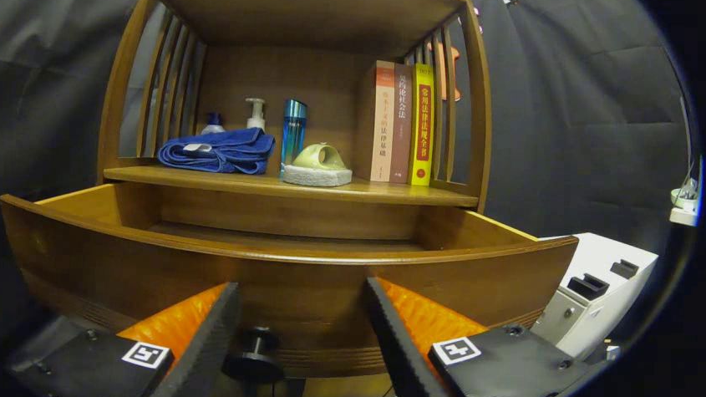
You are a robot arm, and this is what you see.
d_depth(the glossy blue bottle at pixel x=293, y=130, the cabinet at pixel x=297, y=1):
8.9 inches
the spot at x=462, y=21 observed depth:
14.2 inches
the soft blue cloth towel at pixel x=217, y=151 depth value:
15.5 inches
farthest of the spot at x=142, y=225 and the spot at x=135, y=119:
The spot at x=135, y=119
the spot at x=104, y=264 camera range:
4.8 inches
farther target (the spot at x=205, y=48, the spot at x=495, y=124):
The spot at x=495, y=124
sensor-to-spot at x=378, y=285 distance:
5.8 inches
